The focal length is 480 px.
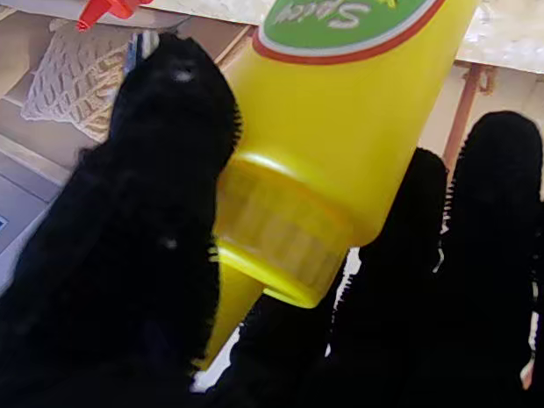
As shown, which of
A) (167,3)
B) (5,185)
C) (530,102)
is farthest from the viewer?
(167,3)

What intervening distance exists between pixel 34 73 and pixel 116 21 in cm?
12.2

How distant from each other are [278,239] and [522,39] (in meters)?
0.32

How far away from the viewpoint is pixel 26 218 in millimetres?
500

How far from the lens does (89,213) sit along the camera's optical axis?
7.0 cm

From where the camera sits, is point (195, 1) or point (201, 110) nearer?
point (201, 110)

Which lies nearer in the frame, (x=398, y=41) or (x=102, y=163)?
(x=102, y=163)

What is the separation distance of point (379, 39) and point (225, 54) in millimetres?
442

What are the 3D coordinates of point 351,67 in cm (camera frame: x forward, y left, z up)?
(10.5, -1.8, 3.0)

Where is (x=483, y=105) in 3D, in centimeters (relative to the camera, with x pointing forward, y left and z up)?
(38.8, -17.8, 8.2)

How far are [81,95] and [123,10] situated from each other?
0.898 ft

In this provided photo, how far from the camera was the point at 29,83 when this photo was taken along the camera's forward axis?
63.2 cm

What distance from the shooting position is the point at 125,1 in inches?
12.90

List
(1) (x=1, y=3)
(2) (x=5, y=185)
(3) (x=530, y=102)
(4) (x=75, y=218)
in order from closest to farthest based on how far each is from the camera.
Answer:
(4) (x=75, y=218) → (3) (x=530, y=102) → (2) (x=5, y=185) → (1) (x=1, y=3)

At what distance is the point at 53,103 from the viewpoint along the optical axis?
59.1cm

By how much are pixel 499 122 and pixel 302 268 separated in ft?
0.20

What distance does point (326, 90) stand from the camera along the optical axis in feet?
0.34

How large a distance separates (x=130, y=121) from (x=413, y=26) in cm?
7.0

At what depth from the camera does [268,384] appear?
11.1 centimetres

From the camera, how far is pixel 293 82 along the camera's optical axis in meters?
0.10

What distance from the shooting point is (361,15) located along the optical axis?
110 mm

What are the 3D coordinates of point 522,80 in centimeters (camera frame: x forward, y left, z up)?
(37.8, -20.6, 10.2)

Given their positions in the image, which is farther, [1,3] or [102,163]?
[1,3]
